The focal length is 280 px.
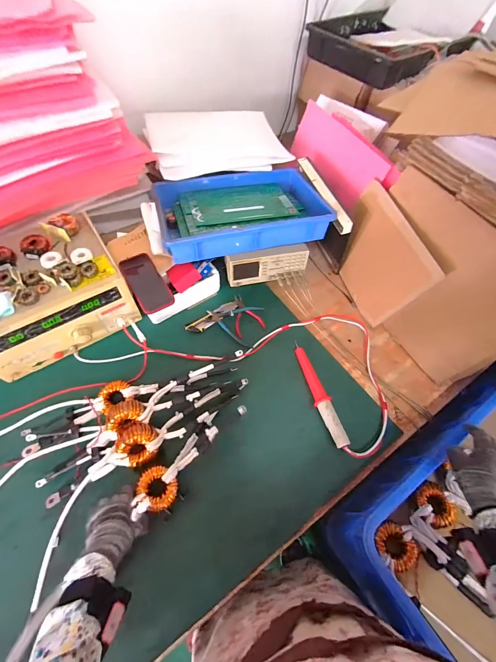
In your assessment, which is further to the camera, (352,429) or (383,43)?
(383,43)

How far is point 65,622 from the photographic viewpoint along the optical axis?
0.308 meters

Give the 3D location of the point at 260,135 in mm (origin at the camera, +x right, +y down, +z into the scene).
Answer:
(41, -619, 888)

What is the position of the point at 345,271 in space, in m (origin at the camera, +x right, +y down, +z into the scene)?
(0.296, -0.179, 0.852)

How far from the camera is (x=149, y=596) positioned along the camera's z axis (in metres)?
0.460

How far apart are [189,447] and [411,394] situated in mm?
544

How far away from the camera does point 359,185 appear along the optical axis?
806 millimetres

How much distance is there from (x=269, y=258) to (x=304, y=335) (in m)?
0.221

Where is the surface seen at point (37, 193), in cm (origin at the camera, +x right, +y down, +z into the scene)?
(-46.9, -30.8, 62.7)

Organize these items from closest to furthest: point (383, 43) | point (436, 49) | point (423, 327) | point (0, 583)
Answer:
point (0, 583) → point (423, 327) → point (436, 49) → point (383, 43)

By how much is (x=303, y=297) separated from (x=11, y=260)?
656 mm

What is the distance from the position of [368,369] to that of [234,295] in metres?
0.400

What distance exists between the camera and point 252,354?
704mm

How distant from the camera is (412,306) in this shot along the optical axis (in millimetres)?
763

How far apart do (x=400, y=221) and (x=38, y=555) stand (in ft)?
3.271

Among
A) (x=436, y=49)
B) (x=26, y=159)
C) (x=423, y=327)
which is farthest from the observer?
(x=436, y=49)

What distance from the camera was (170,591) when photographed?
47.1cm

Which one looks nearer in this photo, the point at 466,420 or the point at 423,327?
the point at 466,420

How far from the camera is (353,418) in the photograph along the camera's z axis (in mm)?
640

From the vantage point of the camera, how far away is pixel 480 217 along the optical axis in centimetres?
58.4

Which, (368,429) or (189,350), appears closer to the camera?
(368,429)

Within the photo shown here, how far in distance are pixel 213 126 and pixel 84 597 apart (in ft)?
3.655

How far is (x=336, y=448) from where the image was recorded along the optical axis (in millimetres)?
591
